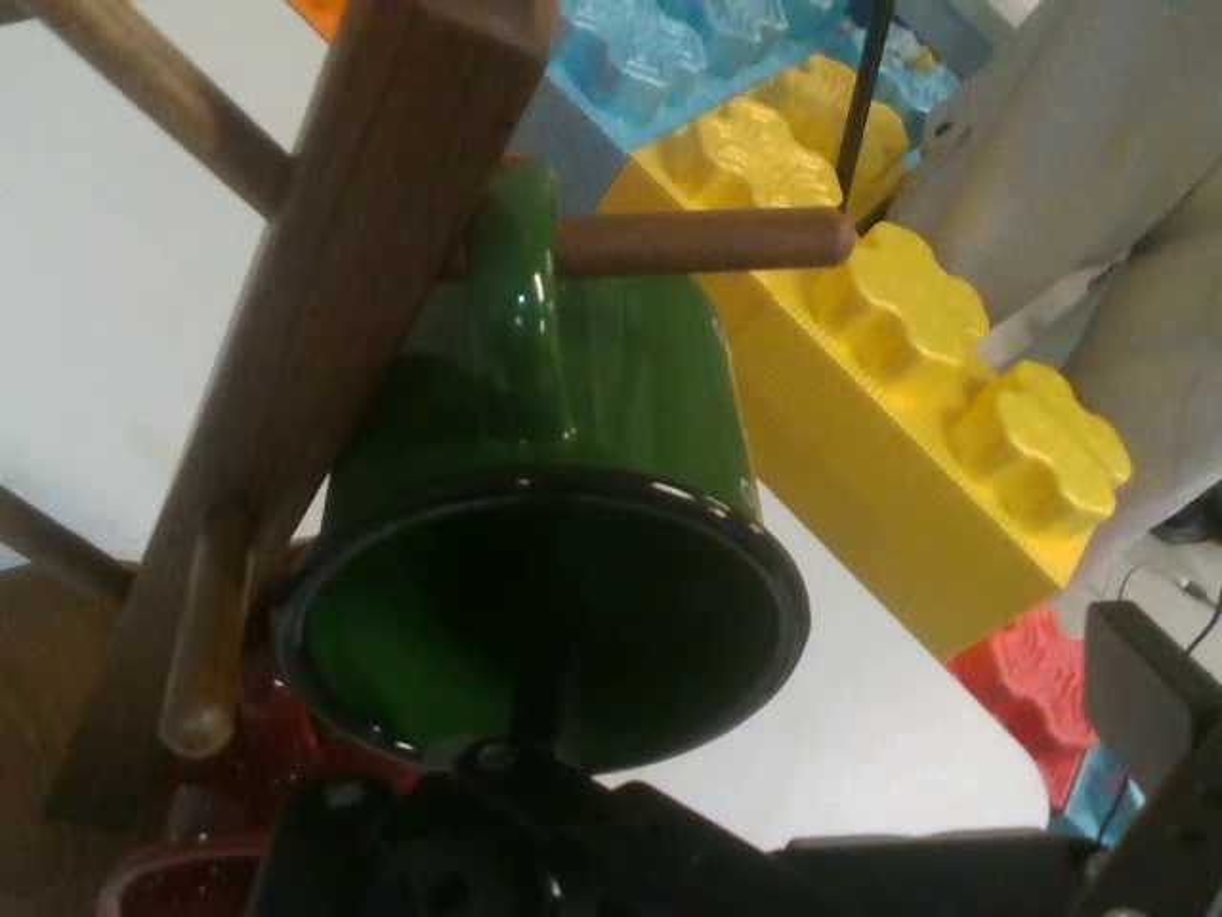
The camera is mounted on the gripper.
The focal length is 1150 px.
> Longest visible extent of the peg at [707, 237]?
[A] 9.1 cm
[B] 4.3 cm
[B]
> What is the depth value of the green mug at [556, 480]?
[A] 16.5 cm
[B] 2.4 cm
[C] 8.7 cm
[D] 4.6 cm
[A]
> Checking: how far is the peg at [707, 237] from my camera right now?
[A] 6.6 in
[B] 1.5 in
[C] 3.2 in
[A]
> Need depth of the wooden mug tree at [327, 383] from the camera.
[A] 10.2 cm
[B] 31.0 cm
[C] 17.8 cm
[C]
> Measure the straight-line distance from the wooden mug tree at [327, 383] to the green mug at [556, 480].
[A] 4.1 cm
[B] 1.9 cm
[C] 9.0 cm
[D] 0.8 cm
[A]
